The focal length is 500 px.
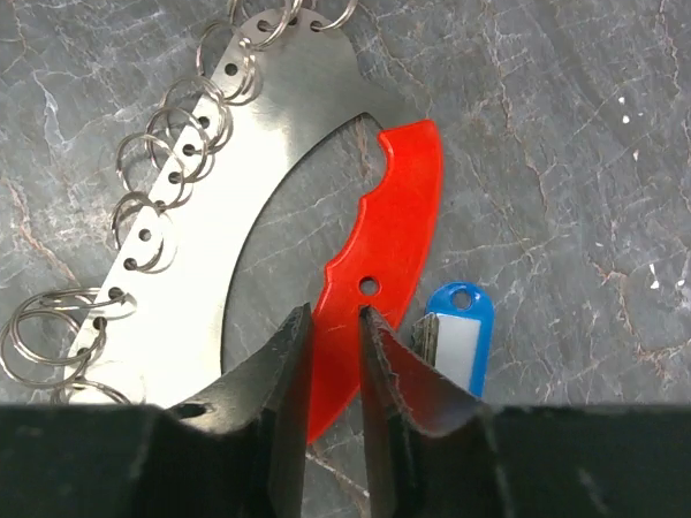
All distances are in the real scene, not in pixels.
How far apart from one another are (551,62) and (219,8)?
0.386 ft

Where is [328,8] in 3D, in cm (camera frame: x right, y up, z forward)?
(-0.6, 8.6, 17.0)

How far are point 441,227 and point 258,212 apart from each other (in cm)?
6.1

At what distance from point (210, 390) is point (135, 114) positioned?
110 mm

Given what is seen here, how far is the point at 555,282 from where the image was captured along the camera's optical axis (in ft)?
0.57

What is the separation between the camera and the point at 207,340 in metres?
0.15

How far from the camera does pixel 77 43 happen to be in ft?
0.52

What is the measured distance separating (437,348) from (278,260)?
0.06 meters

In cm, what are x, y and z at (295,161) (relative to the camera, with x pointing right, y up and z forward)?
(-1.6, 3.2, 16.4)

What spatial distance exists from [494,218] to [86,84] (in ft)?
0.46

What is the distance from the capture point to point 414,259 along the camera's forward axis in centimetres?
16.4

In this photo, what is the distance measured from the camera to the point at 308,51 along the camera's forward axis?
16.7 cm

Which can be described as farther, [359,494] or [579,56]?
[579,56]

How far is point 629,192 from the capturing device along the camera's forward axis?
0.588 feet

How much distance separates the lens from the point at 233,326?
0.16m

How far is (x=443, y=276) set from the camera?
16.8 cm

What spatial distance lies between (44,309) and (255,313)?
64 mm

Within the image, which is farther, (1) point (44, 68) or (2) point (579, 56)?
(2) point (579, 56)

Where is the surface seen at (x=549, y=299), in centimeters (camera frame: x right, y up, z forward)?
(7.0, -1.4, 17.2)

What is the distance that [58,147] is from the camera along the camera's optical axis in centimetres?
15.4

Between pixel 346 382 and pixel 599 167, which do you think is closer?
pixel 346 382
